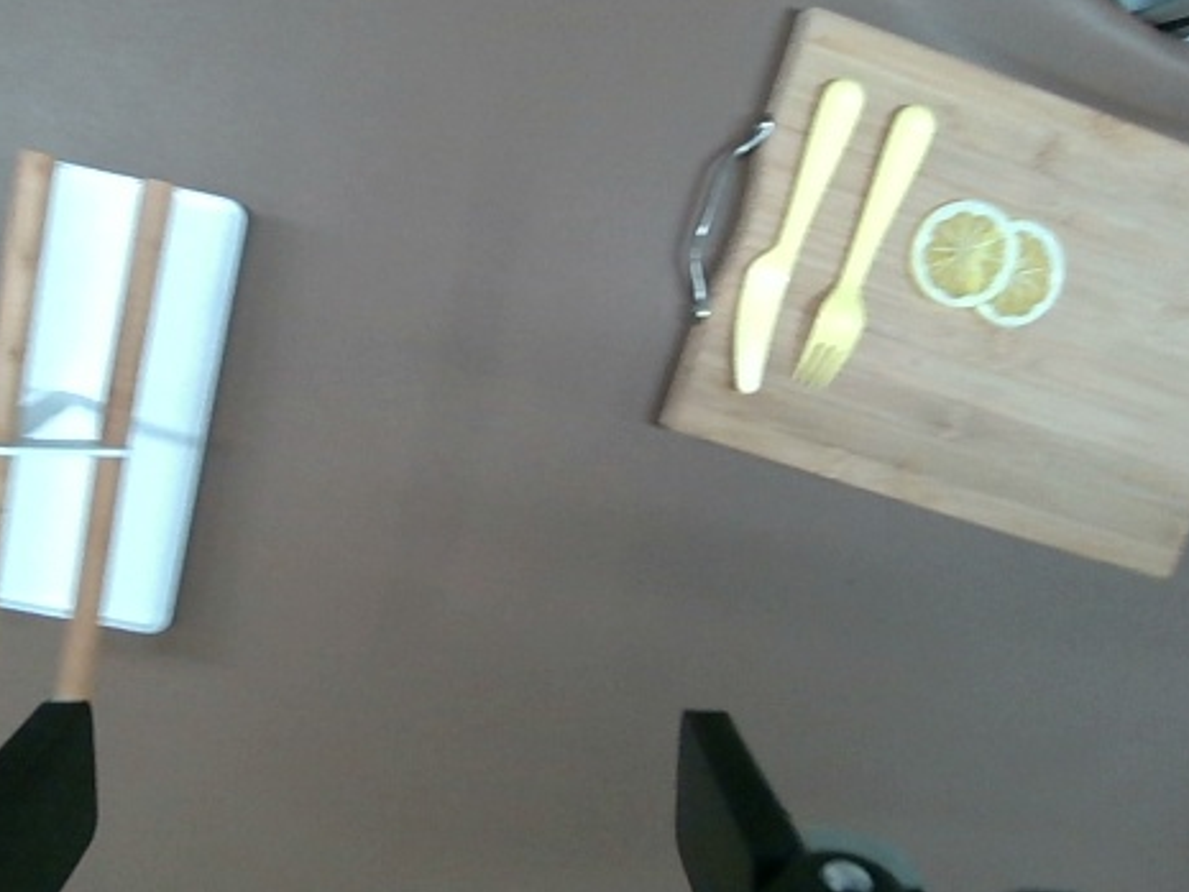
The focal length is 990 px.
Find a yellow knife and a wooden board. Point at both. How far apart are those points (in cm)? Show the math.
Yellow knife: at (837, 113), depth ≈ 52.9 cm
Wooden board: at (1070, 430), depth ≈ 57.6 cm
Offset in the image plane ≈ 23.2 cm
Depth offset = 57.6 − 52.9 = 4.7 cm
Total distance = √(offset in the image plane² + depth offset²) = √(23.2² + 4.7²) = 23.7 cm
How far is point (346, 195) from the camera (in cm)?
52.7
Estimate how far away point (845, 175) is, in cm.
53.8
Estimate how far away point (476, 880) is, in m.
0.592
